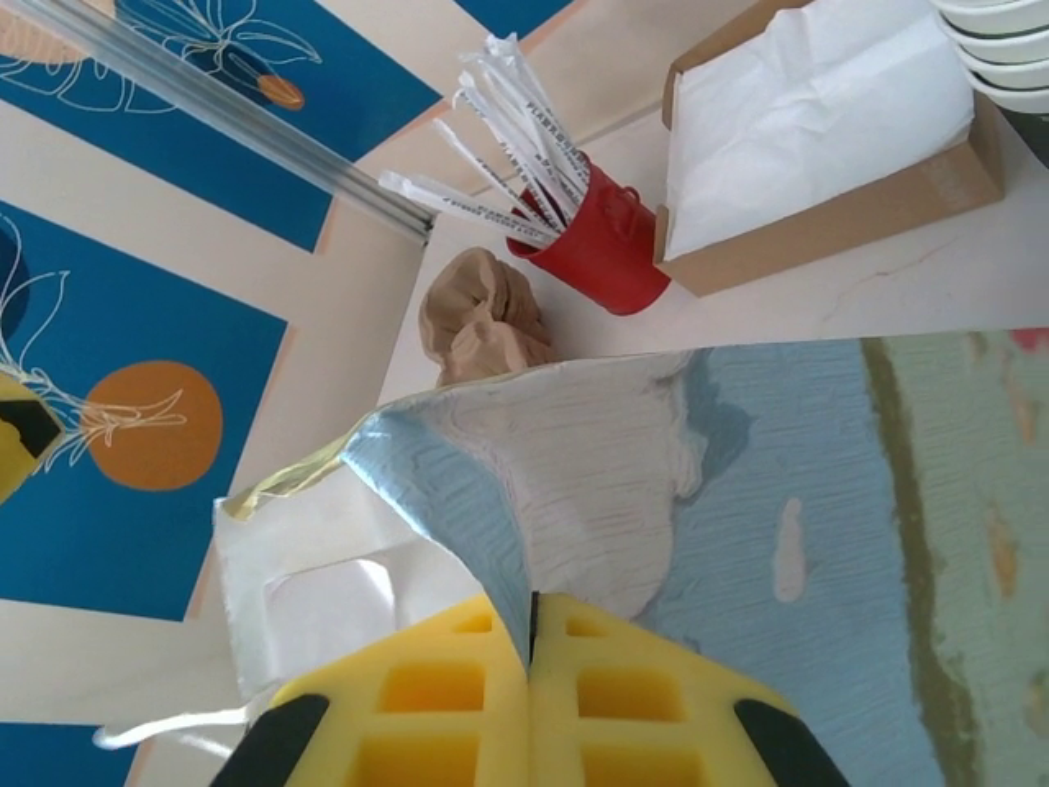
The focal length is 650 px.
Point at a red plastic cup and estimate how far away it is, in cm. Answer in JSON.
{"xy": [602, 254], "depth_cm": 50.3}
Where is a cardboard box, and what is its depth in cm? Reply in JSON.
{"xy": [956, 181], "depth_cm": 35.5}
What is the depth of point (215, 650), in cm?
82.5
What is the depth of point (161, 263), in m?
0.81
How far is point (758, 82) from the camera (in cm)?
47.2
